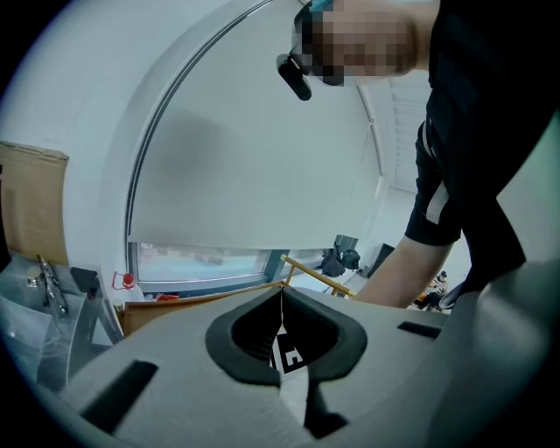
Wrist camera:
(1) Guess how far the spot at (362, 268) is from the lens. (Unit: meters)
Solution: 3.171 m
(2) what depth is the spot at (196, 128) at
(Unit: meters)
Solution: 0.365 m
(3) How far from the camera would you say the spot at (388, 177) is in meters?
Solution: 3.156 m
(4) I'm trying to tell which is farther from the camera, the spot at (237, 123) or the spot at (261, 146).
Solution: the spot at (261, 146)
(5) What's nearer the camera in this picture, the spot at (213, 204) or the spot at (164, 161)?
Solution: the spot at (164, 161)
